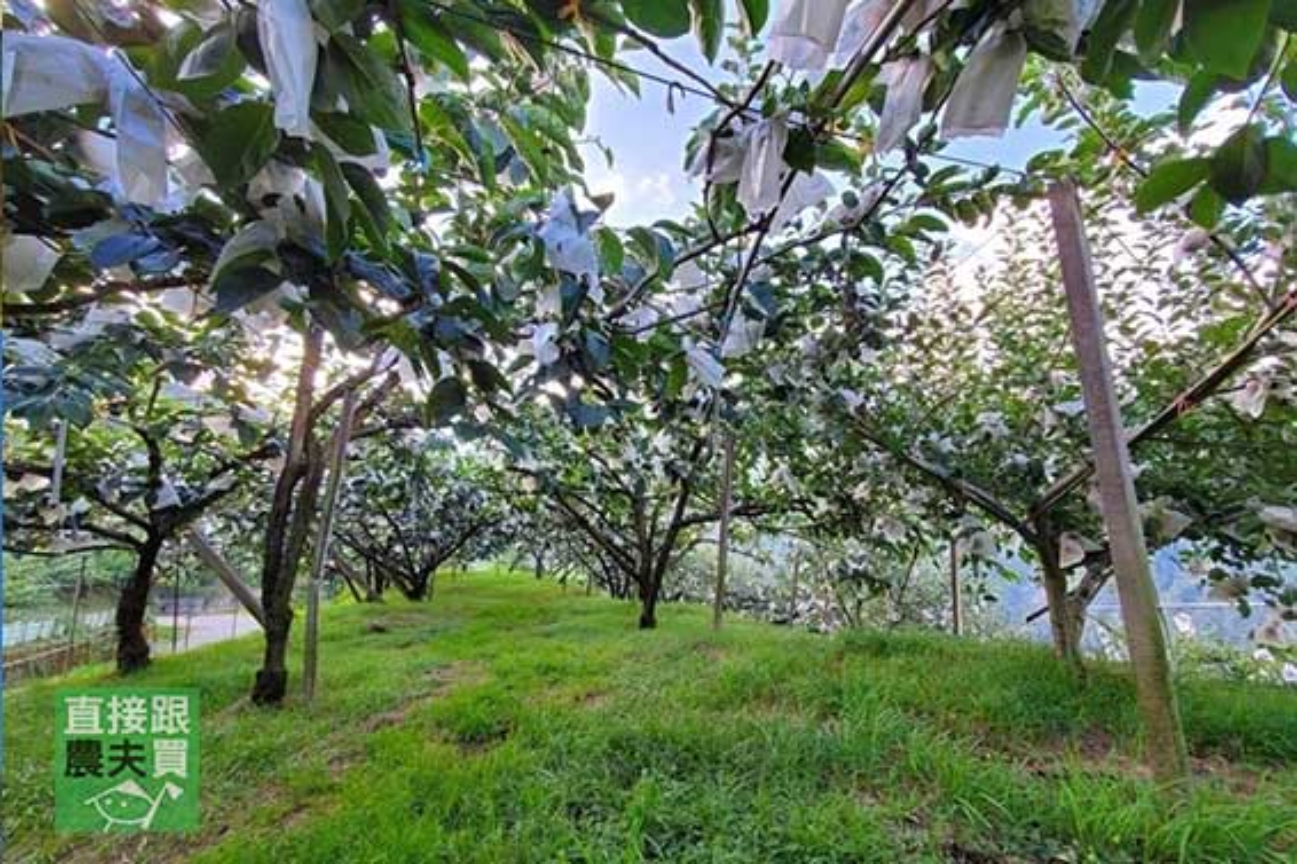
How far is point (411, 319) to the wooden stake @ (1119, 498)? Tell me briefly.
It comes to 2.66 meters.

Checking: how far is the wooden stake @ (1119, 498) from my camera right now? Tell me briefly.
Depth: 2.90 meters.

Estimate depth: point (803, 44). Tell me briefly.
The camera is 1.35 meters from point (803, 44).

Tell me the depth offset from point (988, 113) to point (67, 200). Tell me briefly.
I'd say 0.33 meters.

